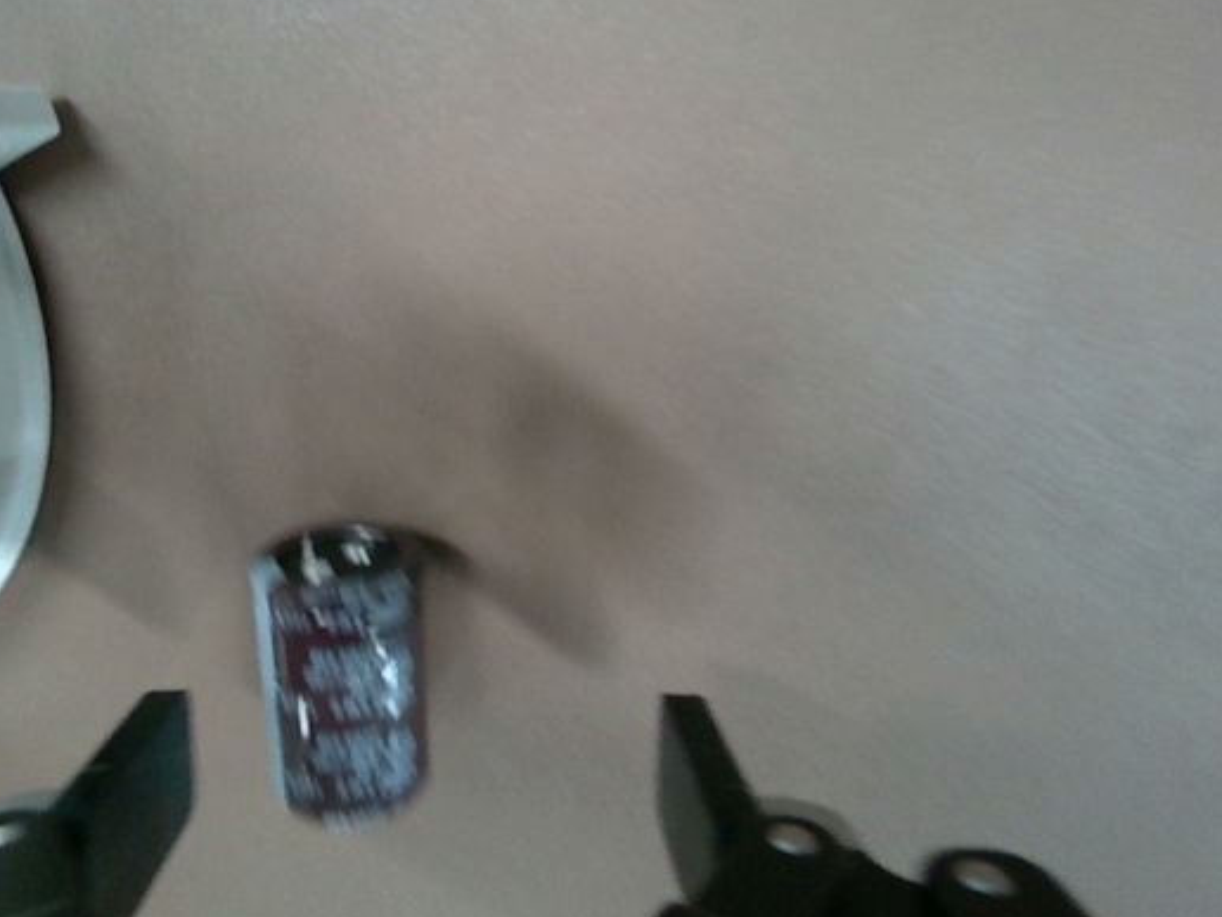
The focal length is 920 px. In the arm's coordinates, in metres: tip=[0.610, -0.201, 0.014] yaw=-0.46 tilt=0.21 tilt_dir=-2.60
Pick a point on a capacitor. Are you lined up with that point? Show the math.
Capacitor: at (339, 586)
Going straight down, the gripper lands at: (423, 755)
Gap right in the image ≈ -0.012 m
Gap up in the image ≈ 0.034 m
Image right, in the arm's axes = (cos(yaw), sin(yaw)) = (cos(-0.46), sin(-0.46)) = (0.896, -0.444)
Image up, in the arm's axes = (-sin(yaw), cos(yaw)) = (0.444, 0.896)
Move = gap right × image right + gap up × image up = -0.012 × (0.896, -0.444) + 0.034 × (0.444, 0.896) = (0.004, 0.036) m
Goal = tip + move = (0.610, -0.201) + (0.004, 0.036) = (0.614, -0.165) m
Distance to move = √(0.004² + 0.036²) = 0.036 m
Lined up (within 0.02 m)? 0.036 ≥ 0.02, so no
